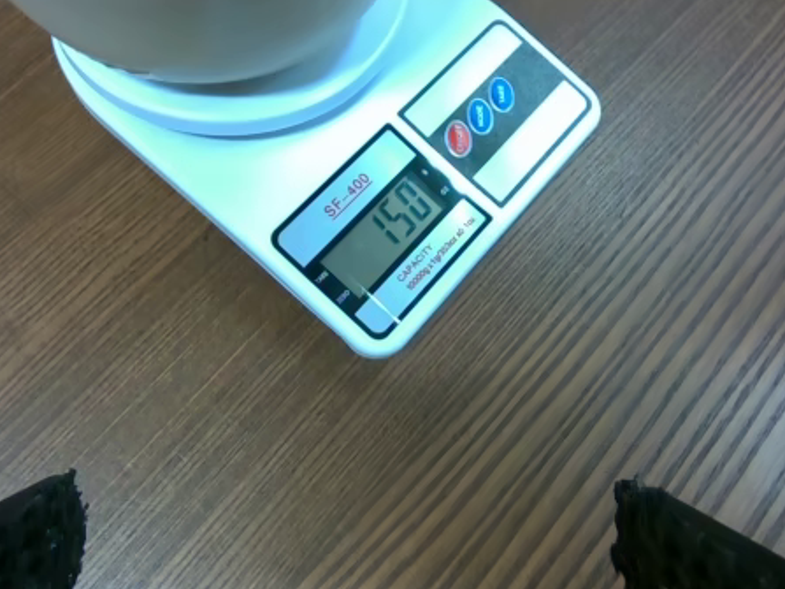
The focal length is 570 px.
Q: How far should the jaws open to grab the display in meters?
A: The display measures 0.020 m across.
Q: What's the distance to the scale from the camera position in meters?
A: Judging by eye, the scale is 0.218 m from the camera.
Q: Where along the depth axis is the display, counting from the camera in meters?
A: The display appears at a camera distance of 0.216 m.
